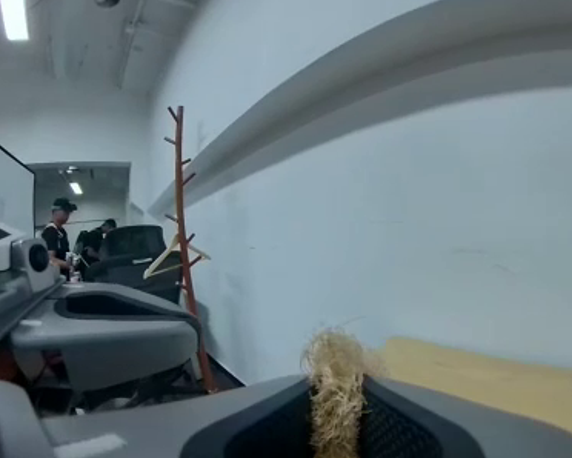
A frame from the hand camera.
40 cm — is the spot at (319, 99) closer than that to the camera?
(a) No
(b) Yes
a
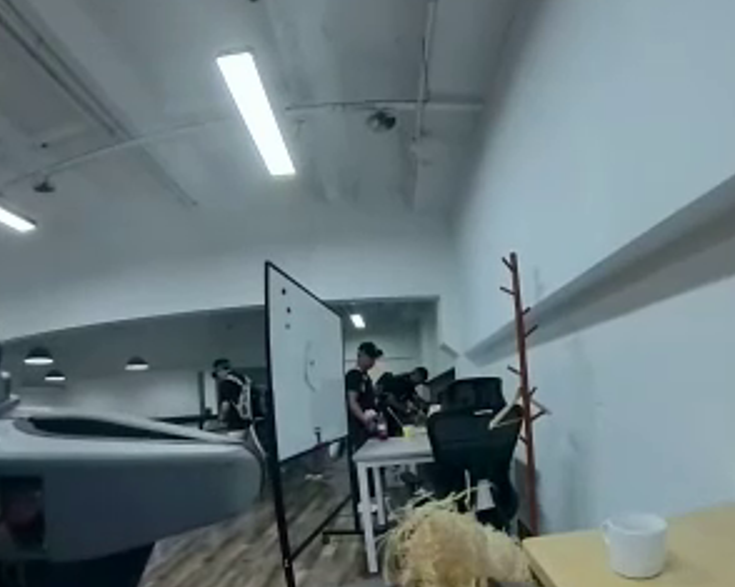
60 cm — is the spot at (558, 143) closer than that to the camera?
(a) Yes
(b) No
b
